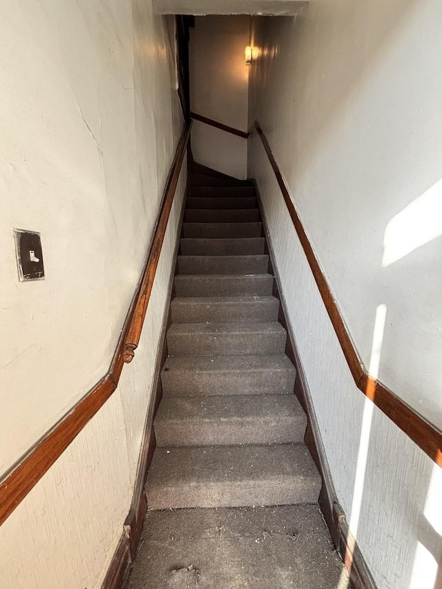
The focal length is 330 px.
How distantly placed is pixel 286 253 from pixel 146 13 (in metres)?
1.50

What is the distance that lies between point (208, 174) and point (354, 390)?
3.69 m

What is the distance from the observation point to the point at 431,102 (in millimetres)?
822

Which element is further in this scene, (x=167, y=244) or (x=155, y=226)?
(x=167, y=244)

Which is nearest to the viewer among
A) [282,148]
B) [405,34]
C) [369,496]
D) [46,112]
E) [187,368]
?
[46,112]

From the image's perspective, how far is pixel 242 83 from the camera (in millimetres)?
4078

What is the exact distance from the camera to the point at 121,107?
4.17 feet

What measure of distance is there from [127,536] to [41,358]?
0.93 m

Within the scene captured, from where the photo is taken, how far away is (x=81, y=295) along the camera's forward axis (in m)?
0.93

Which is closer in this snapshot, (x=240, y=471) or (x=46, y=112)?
(x=46, y=112)

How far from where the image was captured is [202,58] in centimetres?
404

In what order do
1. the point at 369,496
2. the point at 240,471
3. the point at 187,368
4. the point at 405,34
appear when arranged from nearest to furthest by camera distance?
the point at 405,34, the point at 369,496, the point at 240,471, the point at 187,368

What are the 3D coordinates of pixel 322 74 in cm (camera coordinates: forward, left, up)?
(157, -48, 103)

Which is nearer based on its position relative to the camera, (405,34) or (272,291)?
(405,34)

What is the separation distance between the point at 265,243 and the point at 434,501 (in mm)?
2232

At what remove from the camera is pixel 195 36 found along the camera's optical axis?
3.99 meters

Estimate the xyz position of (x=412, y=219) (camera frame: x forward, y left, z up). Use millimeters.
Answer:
(897, -515, 200)

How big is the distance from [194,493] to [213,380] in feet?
1.94

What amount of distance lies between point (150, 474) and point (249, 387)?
0.70 m

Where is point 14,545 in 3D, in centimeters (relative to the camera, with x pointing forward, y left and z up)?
(67, 41, -50)

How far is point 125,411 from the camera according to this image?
4.28 ft

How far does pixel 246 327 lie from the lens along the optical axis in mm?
2213

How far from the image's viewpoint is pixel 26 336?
27.1 inches
